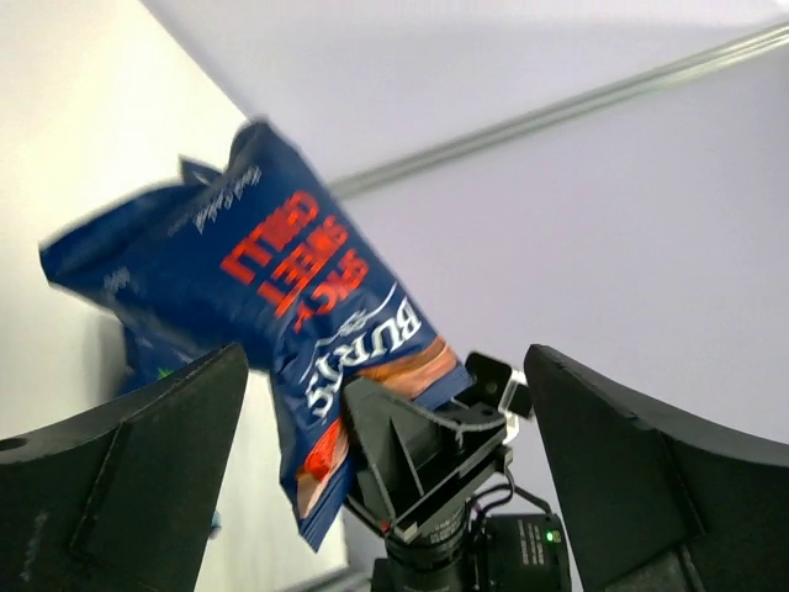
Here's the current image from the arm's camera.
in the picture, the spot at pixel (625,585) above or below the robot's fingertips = below
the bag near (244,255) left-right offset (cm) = left 6.1
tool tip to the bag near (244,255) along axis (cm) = 6.0
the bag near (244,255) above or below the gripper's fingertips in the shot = above
